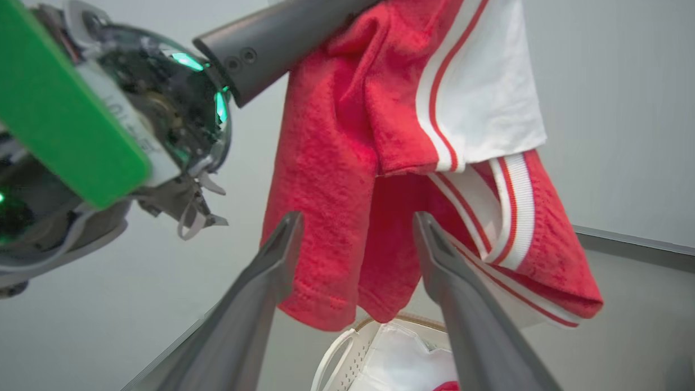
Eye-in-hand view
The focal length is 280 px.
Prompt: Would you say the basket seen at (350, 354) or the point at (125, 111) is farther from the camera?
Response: the basket seen at (350, 354)

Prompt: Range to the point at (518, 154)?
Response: roughly 13.4 centimetres

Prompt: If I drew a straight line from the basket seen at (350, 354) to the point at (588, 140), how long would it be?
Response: roughly 58.2 centimetres

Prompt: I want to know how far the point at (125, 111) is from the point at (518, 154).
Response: roughly 15.5 centimetres

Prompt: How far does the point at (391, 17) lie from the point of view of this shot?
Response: roughly 11.4 centimetres

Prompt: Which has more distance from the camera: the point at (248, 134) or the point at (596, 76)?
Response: the point at (248, 134)

